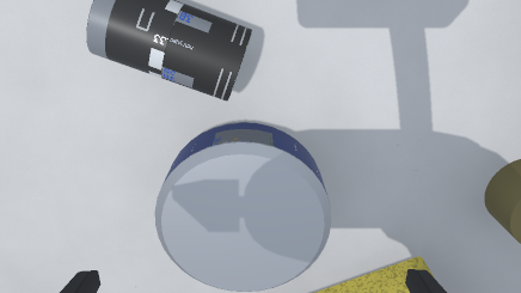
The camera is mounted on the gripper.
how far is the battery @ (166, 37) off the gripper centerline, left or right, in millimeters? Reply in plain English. Relative to the jaws, the side-to-side position of the battery @ (166, 37) is 34mm to the left.
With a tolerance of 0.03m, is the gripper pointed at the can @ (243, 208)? Yes
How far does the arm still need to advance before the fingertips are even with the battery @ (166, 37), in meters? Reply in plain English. The along-axis distance from the fingertips to the battery @ (166, 37) works out to 0.062m.
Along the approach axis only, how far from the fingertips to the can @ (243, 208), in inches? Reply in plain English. Counting only the direction the gripper points, the can @ (243, 208) is ahead of the jaw tips by 2.3in.
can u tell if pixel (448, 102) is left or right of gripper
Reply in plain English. Relative to the gripper, pixel (448, 102) is on the right.
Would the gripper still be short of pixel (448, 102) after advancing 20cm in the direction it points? No
